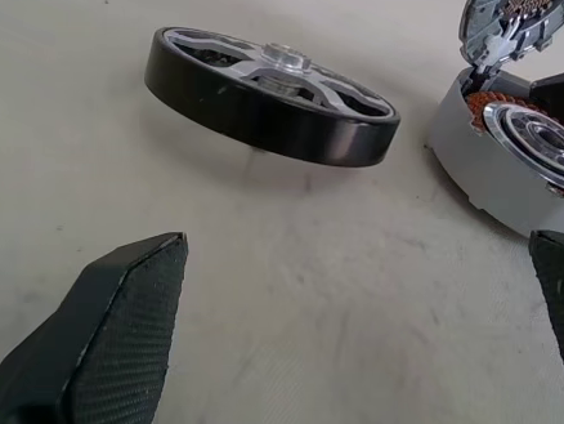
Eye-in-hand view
Input: Which object has the greater depth, the housing at pixel [533, 168] or pixel [474, 327]? Use a full sentence.
Output: Of the housing at pixel [533, 168] and pixel [474, 327], the camera is farther from the housing at pixel [533, 168].
Input: Pixel [471, 40] or pixel [269, 70]: which one is farther away from the camera? Use a full sentence.
Output: Of pixel [471, 40] and pixel [269, 70], the one farther from the camera is pixel [471, 40].
Input: I want to know how far pixel [347, 392] is from the housing at pixel [533, 168]. (Unit: metres) Use a full sentence.
Output: The distance of pixel [347, 392] from the housing at pixel [533, 168] is about 0.107 m.
Input: I need to know if pixel [290, 400] is closer than 0.16 m to the camera.
Output: yes
Input: What distance is pixel [215, 257] from the camera at (metres)? Use a full sentence.
Output: The depth at pixel [215, 257] is 0.128 m.
Input: Judging from the image, how far is pixel [269, 70] from pixel [336, 121] (metres)? Use a full sentence.
Output: Taking depth into account, pixel [269, 70] and pixel [336, 121] are 0.029 m apart.
Input: So how far is pixel [215, 257] from pixel [474, 327] (metres)? Use a full sentence.
Output: The estimated distance from pixel [474, 327] to pixel [215, 257] is 0.076 m.
Input: i need the depth for pixel [347, 392]
(Unit: metres) Use a full sentence.
Output: From the lens, pixel [347, 392] is about 0.114 m away.
